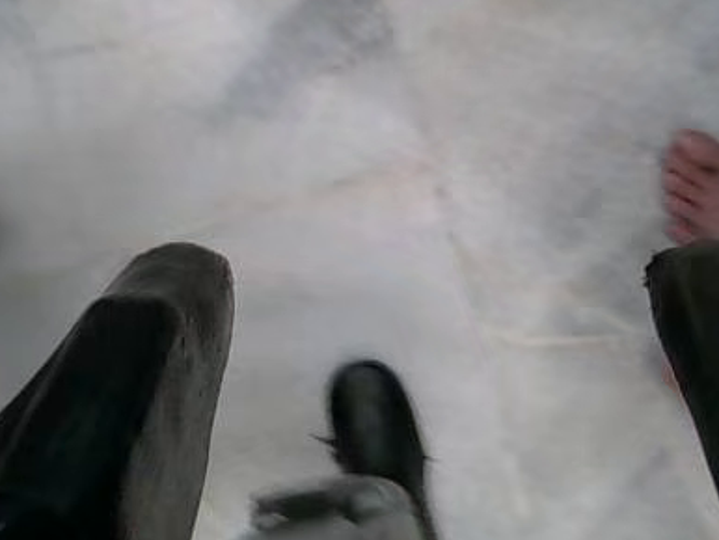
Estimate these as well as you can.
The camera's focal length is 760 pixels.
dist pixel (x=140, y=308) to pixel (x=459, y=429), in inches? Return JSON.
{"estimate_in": 22.7}

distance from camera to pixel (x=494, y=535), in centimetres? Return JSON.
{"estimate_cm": 63.5}

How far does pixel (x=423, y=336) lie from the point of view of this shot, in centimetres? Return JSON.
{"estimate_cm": 62.5}

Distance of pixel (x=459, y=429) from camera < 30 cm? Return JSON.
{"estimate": false}

